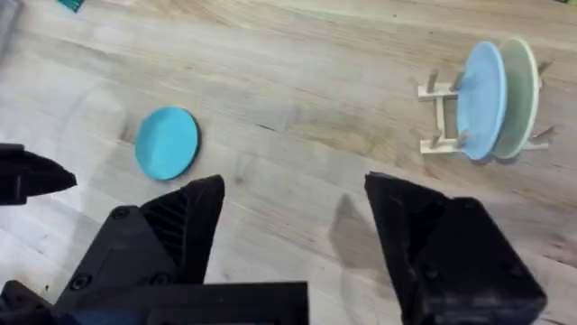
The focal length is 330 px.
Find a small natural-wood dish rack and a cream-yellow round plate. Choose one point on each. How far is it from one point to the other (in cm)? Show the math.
Small natural-wood dish rack: at (440, 117), depth: about 39.0 cm
Cream-yellow round plate: at (519, 95), depth: about 29.1 cm
Difference across the image: about 2.7 cm
Depth difference = 39.0 - 29.1 = 9.9 cm
Straight-line distance = sqrt(difference across the image^2 + depth difference^2) = sqrt(2.7^2 + 9.9^2) = 10.3 cm
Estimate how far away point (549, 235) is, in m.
0.343
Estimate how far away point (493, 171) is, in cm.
37.0
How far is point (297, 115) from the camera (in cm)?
45.7
